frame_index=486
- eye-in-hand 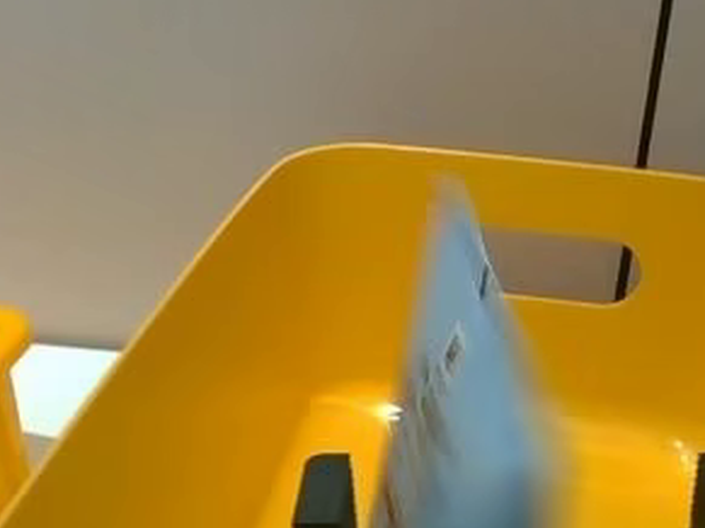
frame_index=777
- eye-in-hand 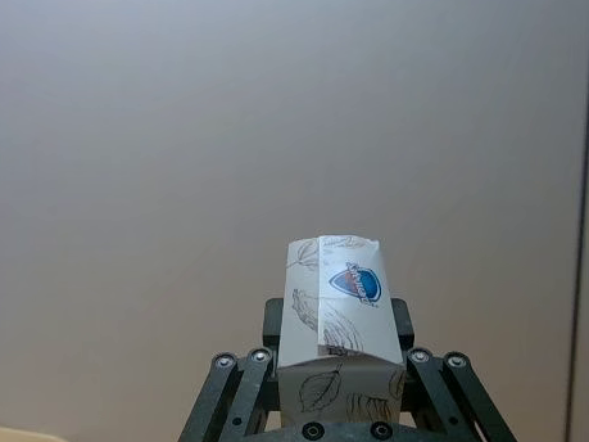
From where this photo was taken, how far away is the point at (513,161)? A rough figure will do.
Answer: It's about 427 millimeters away.
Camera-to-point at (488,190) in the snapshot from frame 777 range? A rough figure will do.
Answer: Roughly 431 millimeters.
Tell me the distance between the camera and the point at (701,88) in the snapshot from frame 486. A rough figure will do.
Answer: Maybe 353 millimeters.
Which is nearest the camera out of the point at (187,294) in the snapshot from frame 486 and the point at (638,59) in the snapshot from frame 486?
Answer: Going with the point at (187,294) in the snapshot from frame 486.
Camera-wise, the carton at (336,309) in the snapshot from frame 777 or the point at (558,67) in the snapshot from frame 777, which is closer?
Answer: The carton at (336,309) in the snapshot from frame 777 sits closer.
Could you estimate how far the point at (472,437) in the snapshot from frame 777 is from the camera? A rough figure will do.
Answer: The point at (472,437) in the snapshot from frame 777 sits about 129 millimeters away.
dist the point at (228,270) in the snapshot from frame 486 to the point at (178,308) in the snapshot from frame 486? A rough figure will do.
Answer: About 38 millimeters apart.
